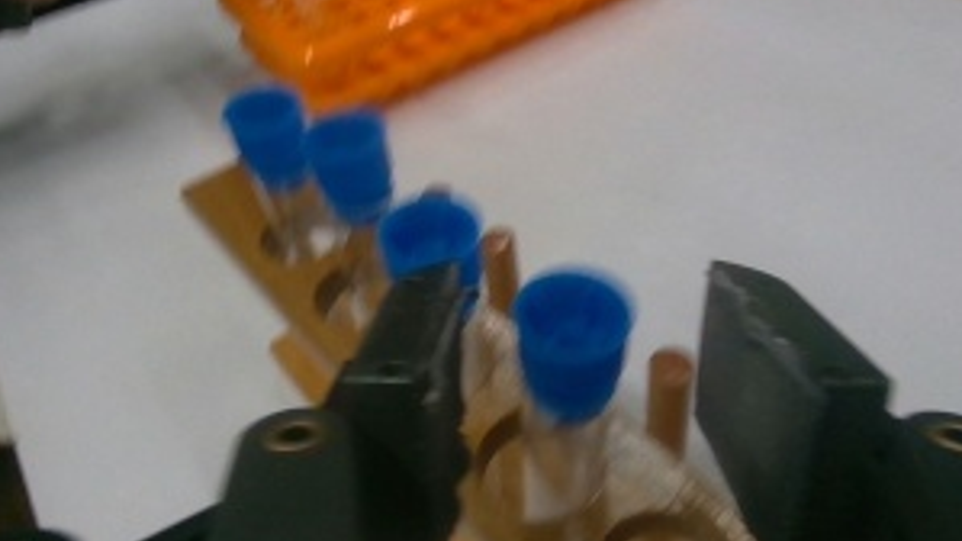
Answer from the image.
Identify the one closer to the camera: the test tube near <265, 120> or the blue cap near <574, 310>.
The blue cap

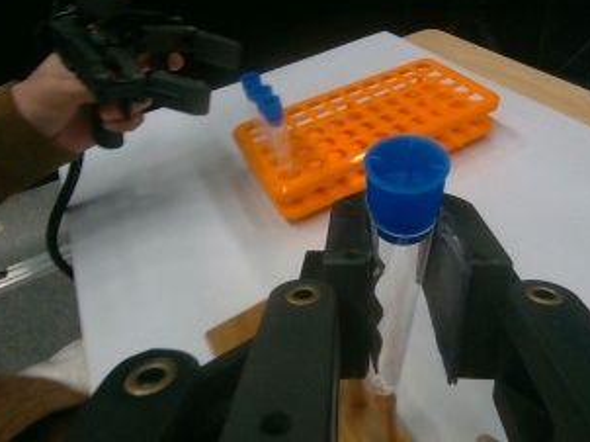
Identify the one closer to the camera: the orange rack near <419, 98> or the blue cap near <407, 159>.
The blue cap

